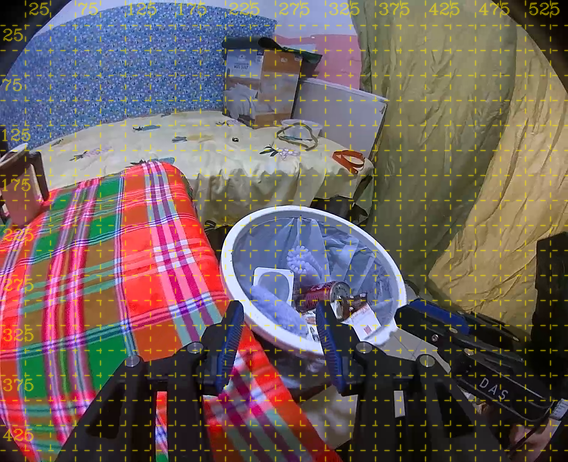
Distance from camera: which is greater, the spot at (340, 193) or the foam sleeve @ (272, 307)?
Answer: the spot at (340, 193)
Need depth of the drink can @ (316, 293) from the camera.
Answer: ~28.4 centimeters
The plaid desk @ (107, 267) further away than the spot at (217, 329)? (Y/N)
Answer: Y
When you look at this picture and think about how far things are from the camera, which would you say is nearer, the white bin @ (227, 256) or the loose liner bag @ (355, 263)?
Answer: the white bin
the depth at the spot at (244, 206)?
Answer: ~62.5 centimeters
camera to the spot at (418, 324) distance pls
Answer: ~13.6 centimeters
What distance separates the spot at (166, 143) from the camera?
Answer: ~65.6 centimeters
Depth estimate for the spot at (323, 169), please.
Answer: ~73.7 centimeters
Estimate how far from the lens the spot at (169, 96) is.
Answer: ~93.7 centimeters
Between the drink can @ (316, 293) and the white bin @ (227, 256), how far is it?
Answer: ~13.0 centimeters
